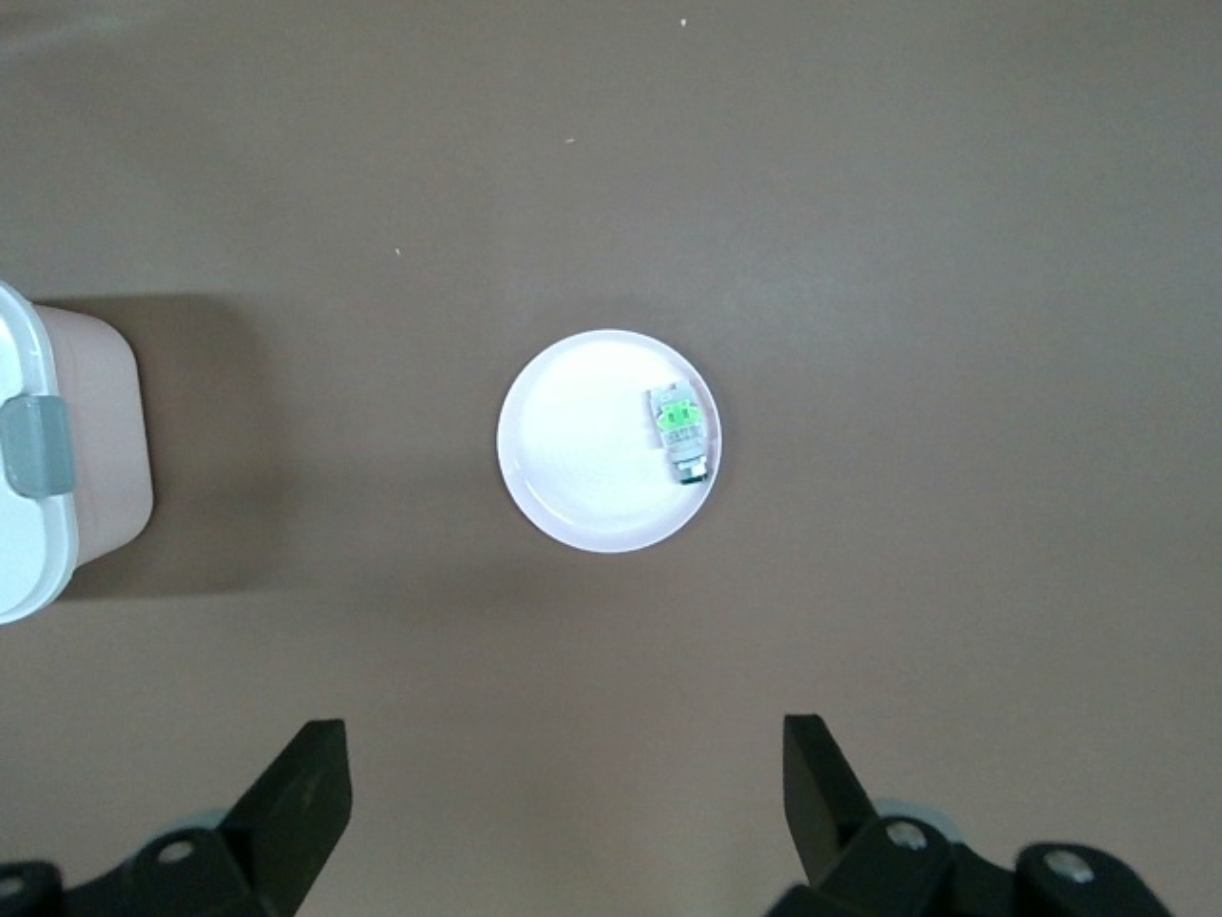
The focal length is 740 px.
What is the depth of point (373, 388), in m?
0.619
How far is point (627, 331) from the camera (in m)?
0.611
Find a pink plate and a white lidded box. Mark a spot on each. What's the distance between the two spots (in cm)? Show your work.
Pink plate: at (575, 459), depth ~ 62.0 cm
White lidded box: at (27, 553), depth ~ 48.0 cm
Gap across the image ~ 35.7 cm
Depth gap = 62.0 - 48.0 = 14.0 cm
Total distance = sqrt(gap across the image**2 + depth gap**2) = sqrt(35.7**2 + 14.0**2) = 38.3 cm
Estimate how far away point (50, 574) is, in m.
0.485
